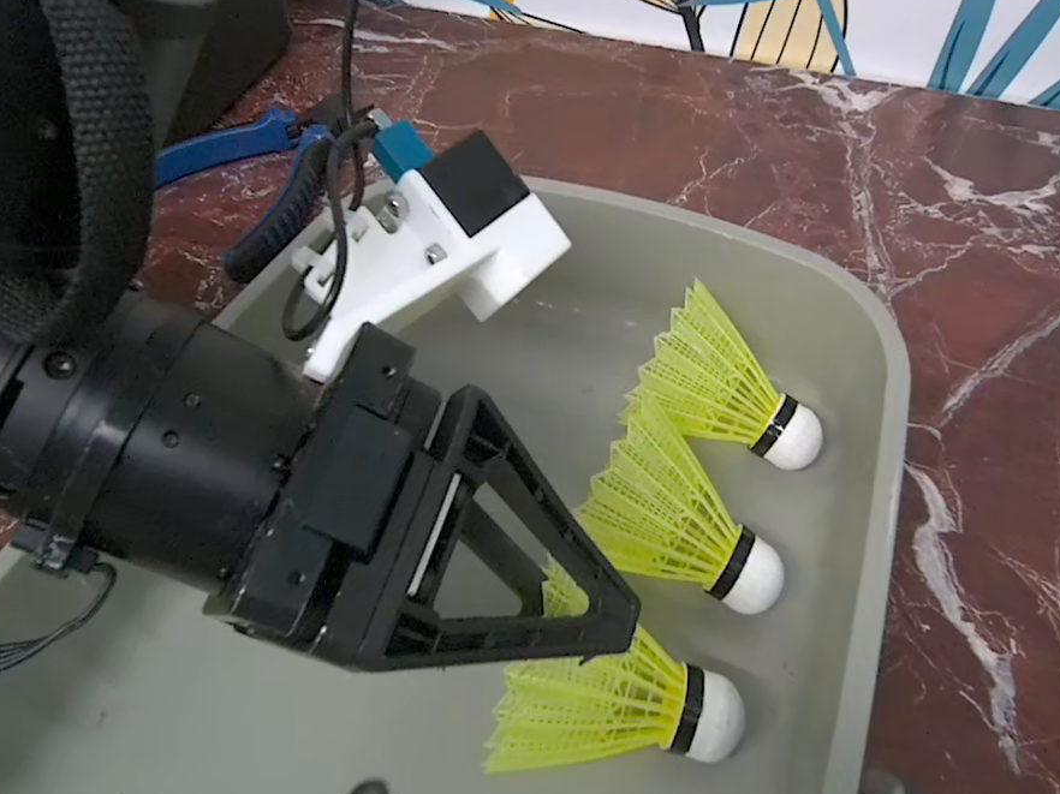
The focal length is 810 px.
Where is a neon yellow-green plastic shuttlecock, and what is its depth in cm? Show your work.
Position in the image: (632, 702)
Edge pixels: (500, 703), (736, 691)
Span in pixels = √((736 − 500)² + (703 − 691)²) = 236 px
Real span ≈ 7.6 cm
Distance from the camera = focal length × real span ÷ span in pixels = 810 × 7.6 ÷ 236 = 26.1 cm
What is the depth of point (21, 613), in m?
0.253
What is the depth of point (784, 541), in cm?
31.7
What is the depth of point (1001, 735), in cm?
27.6
